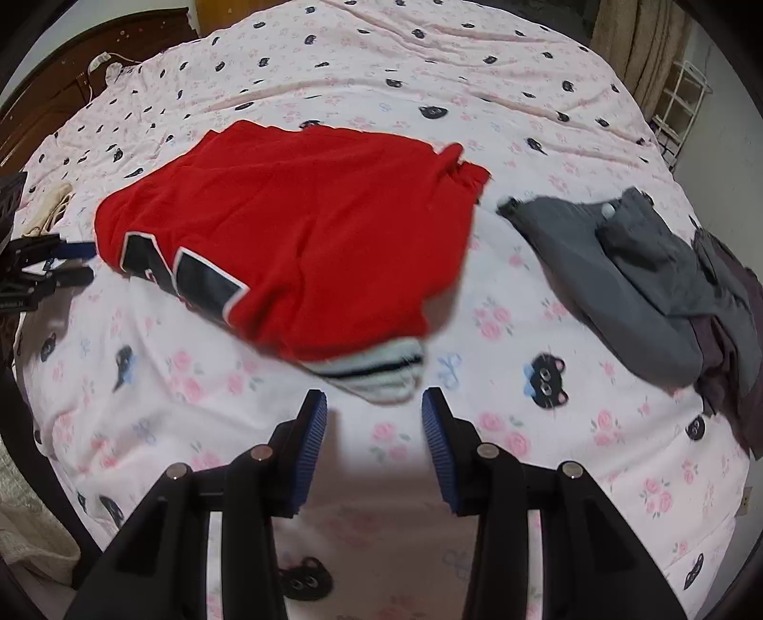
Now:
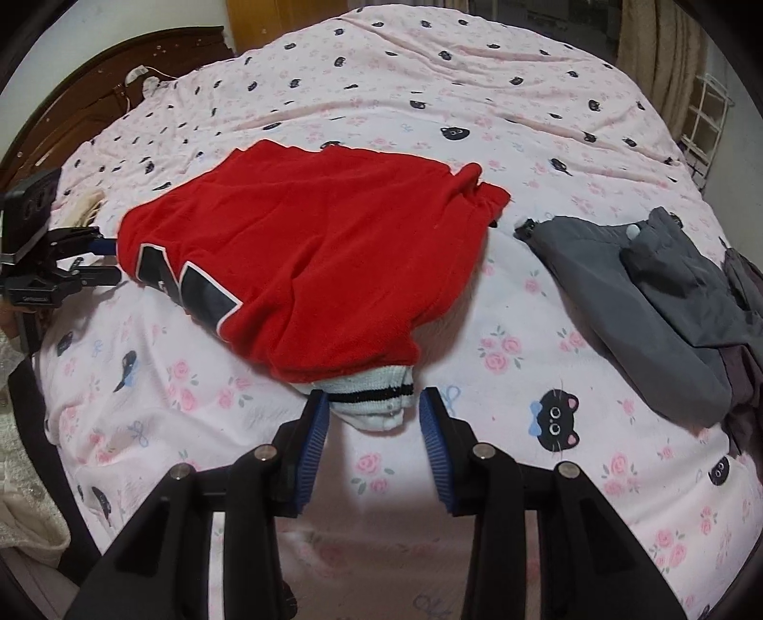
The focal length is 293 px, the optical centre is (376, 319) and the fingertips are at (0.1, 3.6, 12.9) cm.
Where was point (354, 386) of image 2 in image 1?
[369, 360]
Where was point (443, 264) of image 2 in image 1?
[439, 241]
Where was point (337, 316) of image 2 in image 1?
[350, 294]
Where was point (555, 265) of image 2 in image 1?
[538, 242]
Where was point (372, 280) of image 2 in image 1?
[376, 258]
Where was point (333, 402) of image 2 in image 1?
[349, 377]
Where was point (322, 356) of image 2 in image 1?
[339, 333]
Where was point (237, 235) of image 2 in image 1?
[227, 219]
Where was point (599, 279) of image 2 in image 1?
[578, 255]
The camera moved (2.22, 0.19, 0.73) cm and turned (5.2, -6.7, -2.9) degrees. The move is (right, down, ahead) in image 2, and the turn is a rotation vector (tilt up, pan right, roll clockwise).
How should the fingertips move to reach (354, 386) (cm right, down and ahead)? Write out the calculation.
Match in image 1: (369, 360)
Lens distortion: small
Without the rotation = (369, 360) rotated by (-5.2, 6.7, 2.9) degrees = (401, 388)
Shift in x = 401 - 354 = 47 px
Pixels from centre = 401 - 376 = 25 px
Depth = (focal length * move right - pixels from centre * move ahead) / shift = (293 * 2.22 - 25 * 0.73) / 47 = (650.46 - 18.25) / 47 = 632.21 / 47 = 13.5 cm
Right of the camera = (x - centre x) * depth / focal length = (354 - 376) * 13.5 / 293 = -1.0 cm
Down from the camera = (y - centre y) * depth / focal length = (386 - 319) * 13.5 / 293 = 3.1 cm
From the fingertips = (right, down, depth) - fingertips = (-1.0, 3.1, 13.5) - (0.1, 3.6, 12.9) = (-1.1, -0.5, 0.6) cm
Between the fingers? maybe
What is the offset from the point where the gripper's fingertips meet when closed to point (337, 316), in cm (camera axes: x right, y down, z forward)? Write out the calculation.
Match in image 1: (350, 294)
Lens distortion: small
Without the rotation = (350, 294) rotated by (-5.2, 6.7, 2.9) degrees = (385, 320)
Shift in x = 385 - 337 = 48 px
Pixels from centre = 385 - 376 = 9 px
Depth = (focal length * move right - pixels from centre * move ahead) / shift = (293 * 2.22 - 9 * 0.73) / 48 = (650.46 - 6.57) / 48 = 643.89 / 48 = 13.4 cm
Right of the camera = (x - centre x) * depth / focal length = (337 - 376) * 13.4 / 293 = -1.8 cm
Down from the camera = (y - centre y) * depth / focal length = (316 - 319) * 13.4 / 293 = -0.1 cm
From the fingertips = (right, down, depth) - fingertips = (-1.8, -0.1, 13.4) - (0.1, 3.6, 12.9) = (-1.9, -3.7, 0.5) cm
Between the fingers? no
